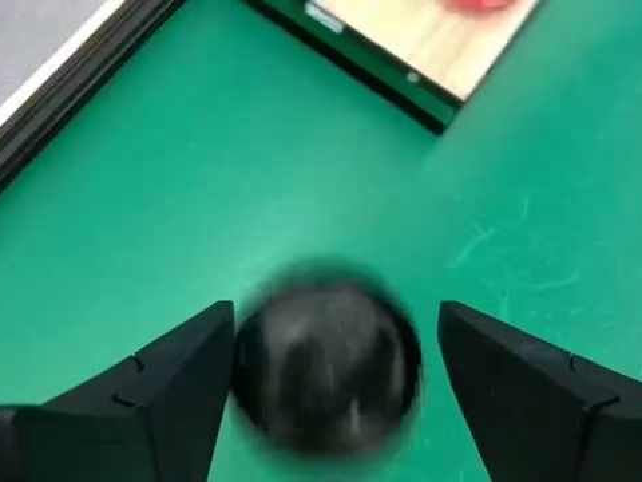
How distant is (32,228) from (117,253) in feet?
0.202

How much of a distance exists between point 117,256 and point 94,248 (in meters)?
0.017

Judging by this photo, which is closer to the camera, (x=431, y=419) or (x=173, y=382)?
(x=173, y=382)

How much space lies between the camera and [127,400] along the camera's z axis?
0.058 meters

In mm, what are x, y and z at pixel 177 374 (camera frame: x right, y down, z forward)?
(-23, 21, 67)

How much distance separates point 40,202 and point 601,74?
1.378 ft

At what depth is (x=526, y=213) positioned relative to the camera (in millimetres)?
309

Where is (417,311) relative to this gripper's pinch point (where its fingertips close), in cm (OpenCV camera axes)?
(6.1, 2.7, 18.5)

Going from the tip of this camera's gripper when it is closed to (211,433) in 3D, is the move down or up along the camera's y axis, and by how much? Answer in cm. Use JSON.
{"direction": "down", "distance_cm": 1.9}

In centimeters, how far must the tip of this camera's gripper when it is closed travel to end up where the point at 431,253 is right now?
20.6

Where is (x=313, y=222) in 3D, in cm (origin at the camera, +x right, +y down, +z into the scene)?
(-0.6, -1.3, 30.3)

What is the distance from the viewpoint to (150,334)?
28.4 cm

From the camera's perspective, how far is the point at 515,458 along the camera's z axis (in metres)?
0.077

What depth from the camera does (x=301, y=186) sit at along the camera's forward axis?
30.6 cm

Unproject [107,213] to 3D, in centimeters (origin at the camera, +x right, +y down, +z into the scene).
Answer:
(-15.1, -1.9, 29.6)

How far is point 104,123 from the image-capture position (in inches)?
12.03

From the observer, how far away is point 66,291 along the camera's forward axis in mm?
285

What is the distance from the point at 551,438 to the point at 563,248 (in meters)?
0.272

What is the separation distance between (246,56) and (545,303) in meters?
0.275

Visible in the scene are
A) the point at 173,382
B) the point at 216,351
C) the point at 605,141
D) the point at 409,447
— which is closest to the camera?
the point at 173,382

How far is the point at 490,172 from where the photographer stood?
1.030 feet

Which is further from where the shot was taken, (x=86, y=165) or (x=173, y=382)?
(x=86, y=165)

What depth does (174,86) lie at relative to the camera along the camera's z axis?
0.314 meters

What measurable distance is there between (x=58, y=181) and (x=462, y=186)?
286 millimetres

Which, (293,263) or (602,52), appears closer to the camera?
(293,263)

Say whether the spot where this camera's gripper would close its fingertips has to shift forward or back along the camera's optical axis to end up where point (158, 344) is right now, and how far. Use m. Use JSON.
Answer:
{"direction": "back", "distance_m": 0.032}

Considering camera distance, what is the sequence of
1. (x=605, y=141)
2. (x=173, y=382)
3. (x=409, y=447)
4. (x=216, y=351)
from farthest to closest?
(x=605, y=141) → (x=409, y=447) → (x=216, y=351) → (x=173, y=382)
